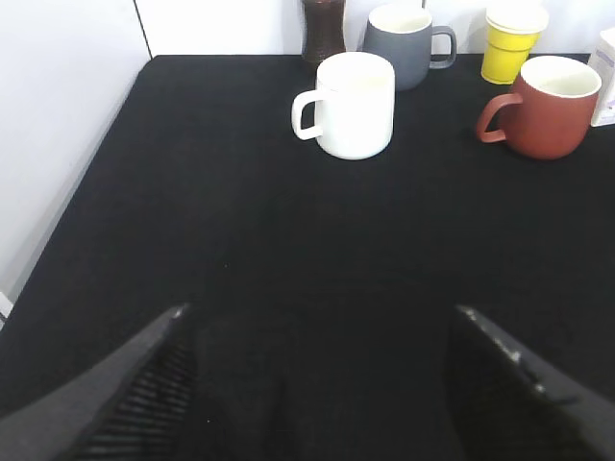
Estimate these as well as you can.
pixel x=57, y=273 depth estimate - 16.6 inches
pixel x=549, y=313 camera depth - 15.1 inches
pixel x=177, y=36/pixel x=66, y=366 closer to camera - pixel x=66, y=366
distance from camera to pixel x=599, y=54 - 21.0 inches
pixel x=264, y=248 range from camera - 17.1 inches
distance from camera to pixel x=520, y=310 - 15.2 inches
